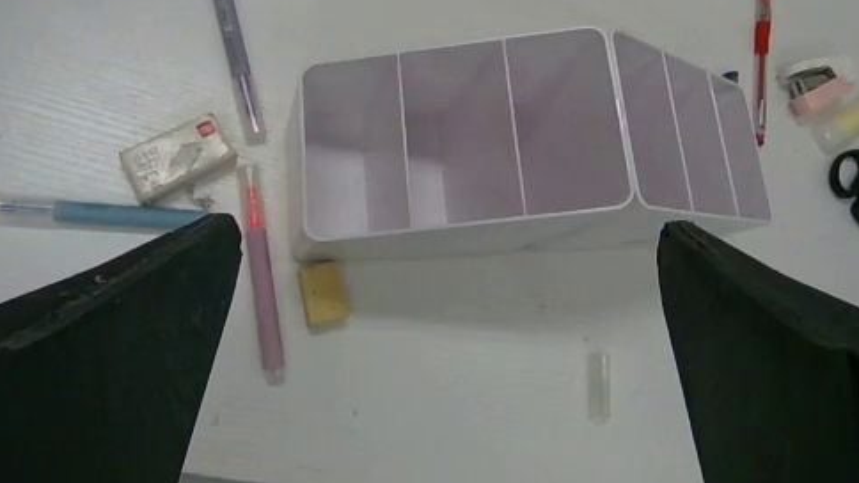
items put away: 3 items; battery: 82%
[request] Depth to the yellow eraser near (323,293), please. (Unit: centimeters)
[reply] 38.5 centimetres
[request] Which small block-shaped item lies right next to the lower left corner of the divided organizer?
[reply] the yellow eraser
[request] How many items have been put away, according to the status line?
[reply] 3 items
[request] The wrapped eraser near (176,157) — depth (centimeters)?
[reply] 37.4 centimetres
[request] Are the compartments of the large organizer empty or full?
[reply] empty
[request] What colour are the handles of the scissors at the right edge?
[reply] black
[request] Range to the blue pen near (78,213) (centimeters)?
[reply] 35.6 centimetres
